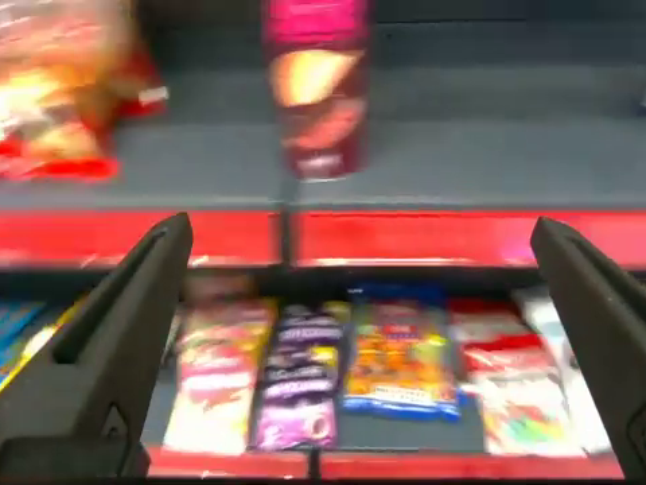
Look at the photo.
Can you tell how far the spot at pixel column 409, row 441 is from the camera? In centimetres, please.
~60.0 centimetres
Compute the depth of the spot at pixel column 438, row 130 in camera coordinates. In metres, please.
~0.422 metres
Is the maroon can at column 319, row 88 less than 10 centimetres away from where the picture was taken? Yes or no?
no
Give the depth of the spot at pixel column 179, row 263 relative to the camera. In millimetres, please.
~118 millimetres
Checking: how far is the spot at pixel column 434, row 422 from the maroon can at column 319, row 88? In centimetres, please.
~49.8 centimetres
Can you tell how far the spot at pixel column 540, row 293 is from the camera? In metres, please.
~0.738 metres
